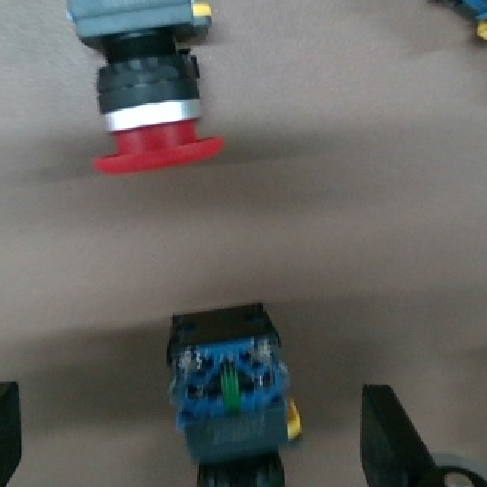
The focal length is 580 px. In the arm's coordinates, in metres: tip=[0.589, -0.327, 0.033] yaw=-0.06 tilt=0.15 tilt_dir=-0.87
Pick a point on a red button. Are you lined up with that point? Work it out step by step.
Red button: pixel (227, 389)
Where the gripper would land: (190, 377)
Gap right in the image ≈ 0.010 m
Gap up in the image ≈ -0.003 m
Image right, in the arm's axes = (cos(yaw), sin(yaw)) = (cos(-0.06), sin(-0.06)) = (0.998, -0.060)
Image up, in the arm's axes = (-sin(yaw), cos(yaw)) = (0.060, 0.998)
Move = gap right × image right + gap up × image up = 0.010 × (0.998, -0.060) + (-0.003) × (0.060, 0.998) = (0.010, -0.004) m
Goal = tip + move = (0.589, -0.327) + (0.010, -0.004) = (0.599, -0.331) m
Length of the move = √(0.010² + (-0.004)²) = 0.011 m
Lined up (within 0.02 m)? 0.011 < 0.02, so yes
